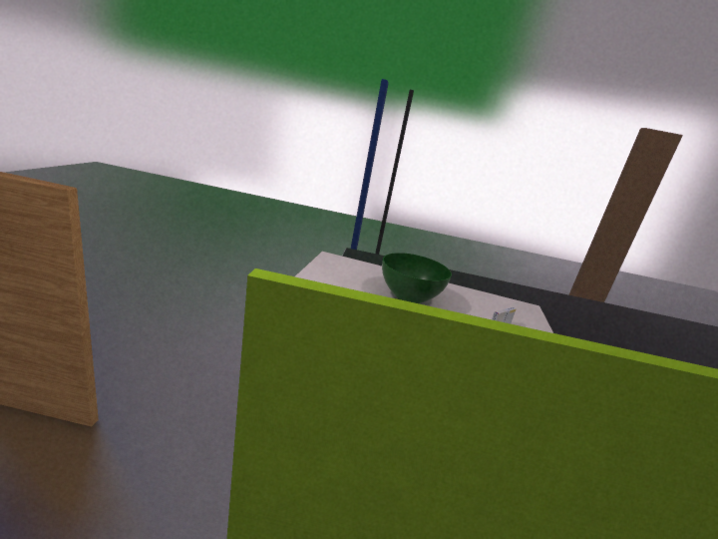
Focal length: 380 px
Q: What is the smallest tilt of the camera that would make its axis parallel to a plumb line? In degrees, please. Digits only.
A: 68
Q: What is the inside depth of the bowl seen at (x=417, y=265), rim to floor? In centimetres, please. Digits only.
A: 8.0
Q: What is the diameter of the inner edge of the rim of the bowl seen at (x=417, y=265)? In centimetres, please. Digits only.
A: 16.0
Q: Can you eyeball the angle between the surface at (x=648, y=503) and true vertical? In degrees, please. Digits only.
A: 0
